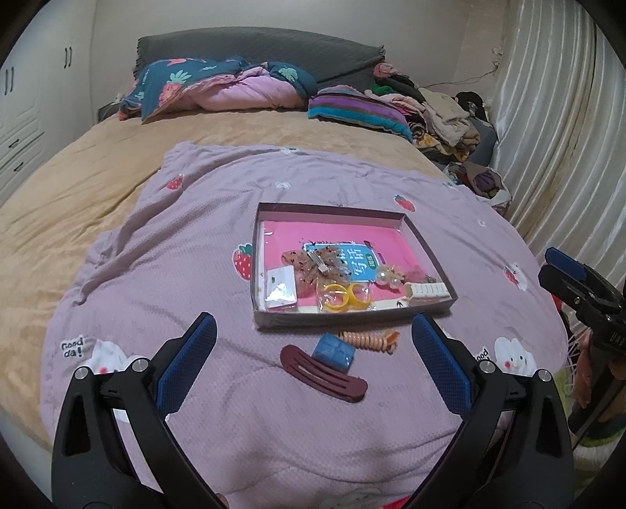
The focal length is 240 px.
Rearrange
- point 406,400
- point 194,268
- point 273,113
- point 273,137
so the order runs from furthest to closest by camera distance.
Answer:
point 273,113
point 273,137
point 194,268
point 406,400

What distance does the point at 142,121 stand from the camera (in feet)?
2.937

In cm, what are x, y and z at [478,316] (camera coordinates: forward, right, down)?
(34.7, 29.7, 12.0)

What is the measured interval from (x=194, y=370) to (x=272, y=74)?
143.3cm

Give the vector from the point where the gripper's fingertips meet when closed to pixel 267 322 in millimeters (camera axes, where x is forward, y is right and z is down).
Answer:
(142, -53, 51)

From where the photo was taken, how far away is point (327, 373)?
0.252 metres

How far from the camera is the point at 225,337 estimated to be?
0.262 m

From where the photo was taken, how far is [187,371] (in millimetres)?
77

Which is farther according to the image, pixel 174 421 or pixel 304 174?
pixel 304 174

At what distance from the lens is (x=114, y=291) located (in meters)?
0.264

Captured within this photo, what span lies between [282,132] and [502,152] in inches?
71.78

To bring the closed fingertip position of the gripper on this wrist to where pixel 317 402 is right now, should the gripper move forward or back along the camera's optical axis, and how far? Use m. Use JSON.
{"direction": "forward", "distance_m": 0.097}

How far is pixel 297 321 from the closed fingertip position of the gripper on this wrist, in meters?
0.157

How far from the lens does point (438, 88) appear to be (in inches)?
69.36

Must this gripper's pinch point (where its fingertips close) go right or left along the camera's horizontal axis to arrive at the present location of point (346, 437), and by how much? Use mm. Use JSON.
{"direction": "right", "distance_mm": 36}

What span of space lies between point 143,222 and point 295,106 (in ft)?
3.849

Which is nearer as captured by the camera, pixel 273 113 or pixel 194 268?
pixel 194 268

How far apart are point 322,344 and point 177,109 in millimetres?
1326

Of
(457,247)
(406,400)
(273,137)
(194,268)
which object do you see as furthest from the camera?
(273,137)

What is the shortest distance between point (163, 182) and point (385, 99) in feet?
5.410

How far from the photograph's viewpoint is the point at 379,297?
1.147 feet

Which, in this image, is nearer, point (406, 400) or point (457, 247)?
point (406, 400)

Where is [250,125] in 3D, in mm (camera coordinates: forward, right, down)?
(910, -265, -531)

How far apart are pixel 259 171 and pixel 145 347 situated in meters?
0.462

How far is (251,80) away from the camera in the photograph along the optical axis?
104.6 centimetres

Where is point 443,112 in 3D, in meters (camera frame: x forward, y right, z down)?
(1.476, 1.032, -1.088)

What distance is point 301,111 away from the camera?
4.083 ft
